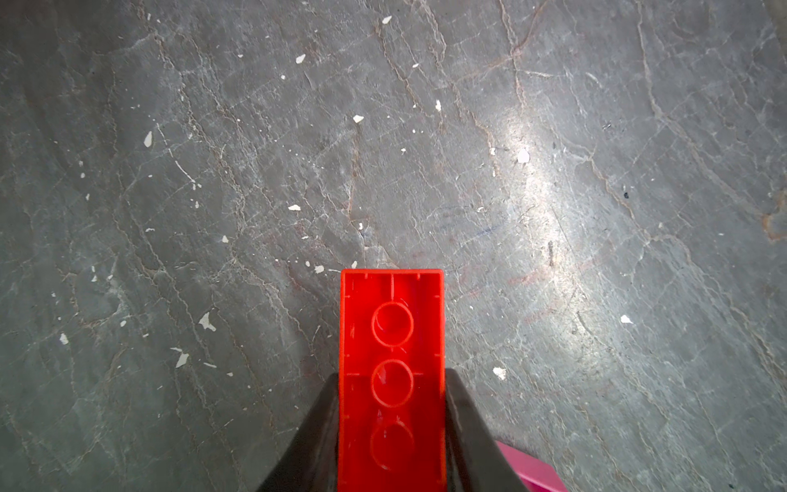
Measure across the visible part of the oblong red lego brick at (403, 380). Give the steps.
Physical size: about 3.0 cm
Edge pixels: (339, 380), (444, 380)
Size in the image = 444 - 339 = 105 px
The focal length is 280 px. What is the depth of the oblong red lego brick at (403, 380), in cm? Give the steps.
Depth = focal length * physical size / size in the image = 280 * 3.0 / 105 = 8.0 cm
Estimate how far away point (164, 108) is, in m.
0.17
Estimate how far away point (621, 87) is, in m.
0.15
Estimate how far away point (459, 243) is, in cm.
15.4
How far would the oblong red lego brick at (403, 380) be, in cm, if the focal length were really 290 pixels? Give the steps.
Depth = focal length * physical size / size in the image = 290 * 3.0 / 105 = 8.3 cm
